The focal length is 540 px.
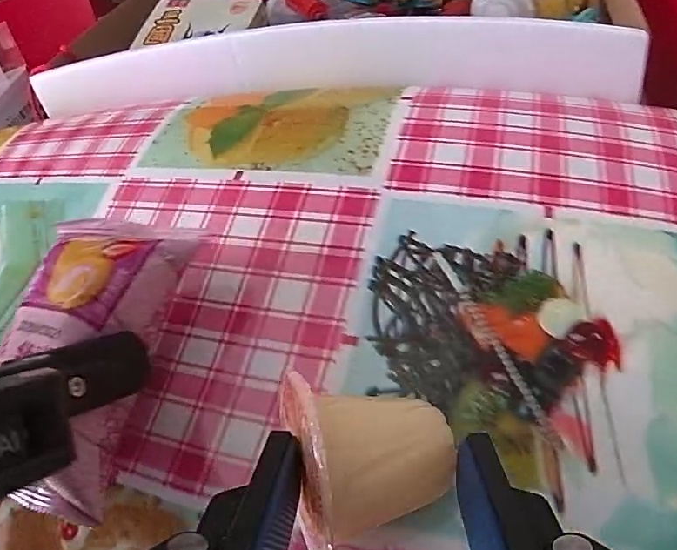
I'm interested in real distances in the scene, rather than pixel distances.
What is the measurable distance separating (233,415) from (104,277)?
60 millimetres

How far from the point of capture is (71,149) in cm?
26.8

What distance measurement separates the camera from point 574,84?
0.781ft

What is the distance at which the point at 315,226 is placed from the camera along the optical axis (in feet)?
0.66

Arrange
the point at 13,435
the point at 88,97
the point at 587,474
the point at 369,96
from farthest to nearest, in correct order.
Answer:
the point at 88,97 → the point at 369,96 → the point at 587,474 → the point at 13,435

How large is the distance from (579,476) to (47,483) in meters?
0.15

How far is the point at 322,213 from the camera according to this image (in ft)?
0.67

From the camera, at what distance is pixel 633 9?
9.66 inches

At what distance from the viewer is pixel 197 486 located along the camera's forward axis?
0.496 feet

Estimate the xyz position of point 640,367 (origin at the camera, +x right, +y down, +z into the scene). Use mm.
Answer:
(94, 28, 146)

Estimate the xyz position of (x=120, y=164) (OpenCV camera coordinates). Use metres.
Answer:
(-0.109, -0.055, 0.248)

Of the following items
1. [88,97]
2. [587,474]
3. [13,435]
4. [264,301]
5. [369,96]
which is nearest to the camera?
[13,435]

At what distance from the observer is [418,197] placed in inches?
7.82

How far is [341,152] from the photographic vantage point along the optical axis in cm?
22.0

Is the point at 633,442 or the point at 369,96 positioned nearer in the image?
the point at 633,442

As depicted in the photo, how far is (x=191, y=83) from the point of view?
0.30m

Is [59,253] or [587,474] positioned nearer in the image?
[587,474]

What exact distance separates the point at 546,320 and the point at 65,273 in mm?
154

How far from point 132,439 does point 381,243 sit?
11.1 centimetres

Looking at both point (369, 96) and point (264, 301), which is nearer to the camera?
point (264, 301)

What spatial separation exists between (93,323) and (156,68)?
21.7 centimetres

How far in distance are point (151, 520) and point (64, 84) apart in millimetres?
321

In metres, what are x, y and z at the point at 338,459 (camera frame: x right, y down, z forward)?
(0.000, 0.040, 0.112)
